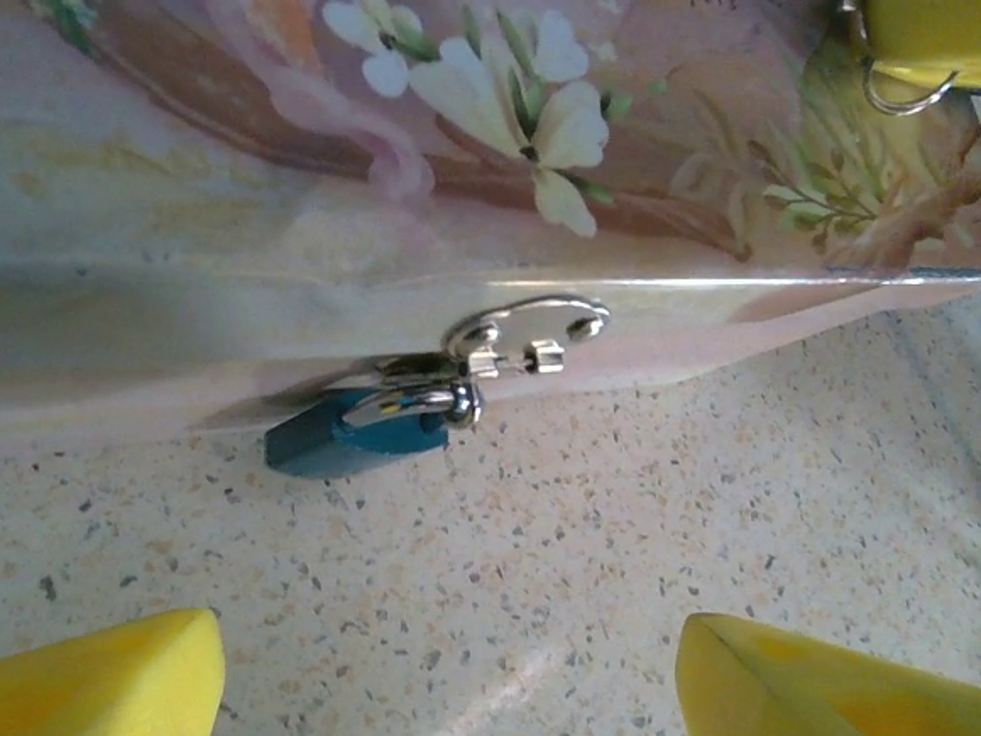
For a person standing opposite the camera and facing it, which side of the silver hasp @ (535, 330) is the small blue padlock @ (354, 432) on from their point of view, left or right?
right
If the wrist camera were aimed at the silver hasp @ (535, 330), which way should it pan to aim at the small blue padlock @ (354, 432), right or left?
left
